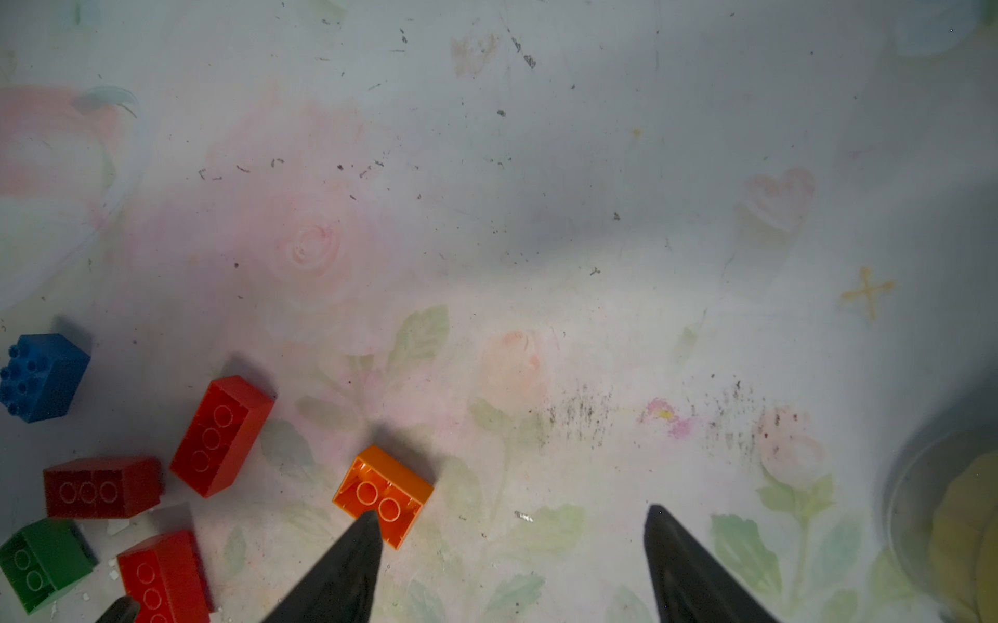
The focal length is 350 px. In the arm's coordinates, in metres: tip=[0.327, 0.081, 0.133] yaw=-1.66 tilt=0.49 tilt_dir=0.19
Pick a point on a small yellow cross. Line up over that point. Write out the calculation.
Small yellow cross: at (868, 290)
Spot straight below the gripper: (534, 411)
Offset right in the image ≈ 0.183 m
Offset up in the image ≈ 0.070 m
Image right, in the arm's axes = (cos(yaw), sin(yaw)) = (cos(-1.66), sin(-1.66)) = (-0.089, -0.996)
Image up, in the arm's axes = (-sin(yaw), cos(yaw)) = (0.996, -0.089)
Move = offset right * image right + offset up * image up = 0.183 * (-0.089, -0.996) + 0.070 * (0.996, -0.089) = (0.053, -0.188) m
New position = tip + move = (0.327, 0.081) + (0.053, -0.188) = (0.380, -0.107) m
Distance to move = sqrt(0.053^2 + (-0.188)^2) = 0.195 m
Lined up before the move (within 0.02 m)? 0.195 >= 0.02, so no
